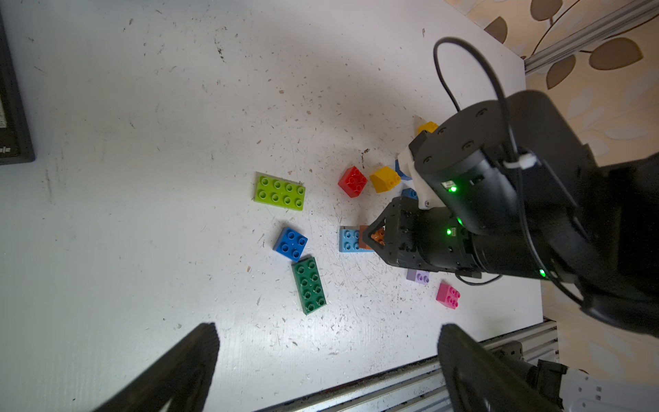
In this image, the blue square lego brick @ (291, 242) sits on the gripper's left.
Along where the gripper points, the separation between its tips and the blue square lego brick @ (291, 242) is 6.9 in.
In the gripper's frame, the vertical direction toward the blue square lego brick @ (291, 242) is down.
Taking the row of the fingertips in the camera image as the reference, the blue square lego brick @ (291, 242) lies above it.
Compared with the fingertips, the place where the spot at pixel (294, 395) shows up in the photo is lower.
